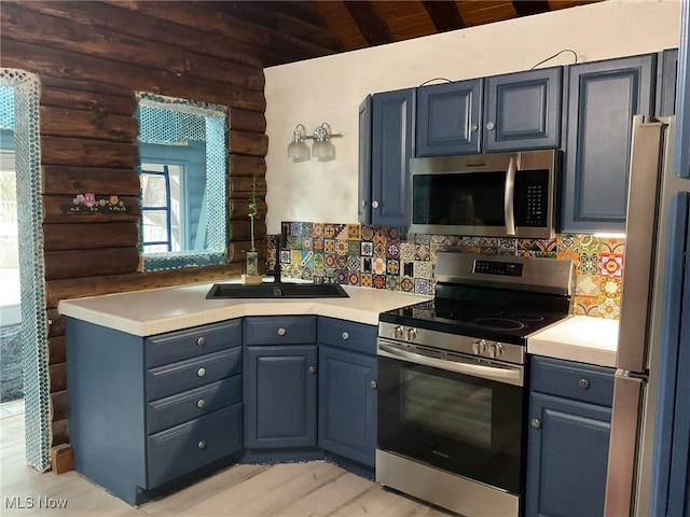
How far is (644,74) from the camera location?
2240 millimetres

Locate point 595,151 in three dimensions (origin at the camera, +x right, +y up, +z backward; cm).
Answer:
(105, 45, -238)

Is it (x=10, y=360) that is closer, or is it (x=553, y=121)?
(x=553, y=121)

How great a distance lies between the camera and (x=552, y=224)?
2.46 meters

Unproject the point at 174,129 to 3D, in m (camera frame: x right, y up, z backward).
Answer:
(-1.05, 0.79, -3.49)

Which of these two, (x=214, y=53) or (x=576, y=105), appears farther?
(x=214, y=53)

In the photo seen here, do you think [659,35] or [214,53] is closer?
[659,35]

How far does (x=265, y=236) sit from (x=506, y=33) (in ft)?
6.63

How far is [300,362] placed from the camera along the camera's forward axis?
3.02 meters

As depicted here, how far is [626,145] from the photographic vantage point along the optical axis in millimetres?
2293

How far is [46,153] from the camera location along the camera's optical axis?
2.80m

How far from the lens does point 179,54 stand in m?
3.38

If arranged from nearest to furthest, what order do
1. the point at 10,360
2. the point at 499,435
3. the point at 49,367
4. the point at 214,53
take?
the point at 499,435
the point at 49,367
the point at 214,53
the point at 10,360

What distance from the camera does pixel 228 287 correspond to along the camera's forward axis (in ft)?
11.1

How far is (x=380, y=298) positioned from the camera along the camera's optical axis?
3.10m

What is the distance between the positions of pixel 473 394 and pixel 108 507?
1751 millimetres

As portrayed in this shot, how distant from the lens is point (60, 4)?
280 cm

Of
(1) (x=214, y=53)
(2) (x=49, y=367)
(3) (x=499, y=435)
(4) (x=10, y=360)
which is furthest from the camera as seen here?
(4) (x=10, y=360)

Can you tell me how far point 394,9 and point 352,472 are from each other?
9.62ft

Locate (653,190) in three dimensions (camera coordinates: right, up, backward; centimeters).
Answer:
(72, 16, -132)

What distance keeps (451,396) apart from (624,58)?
5.09 feet

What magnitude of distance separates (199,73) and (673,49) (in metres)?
2.53

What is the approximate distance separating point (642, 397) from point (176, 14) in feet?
10.3
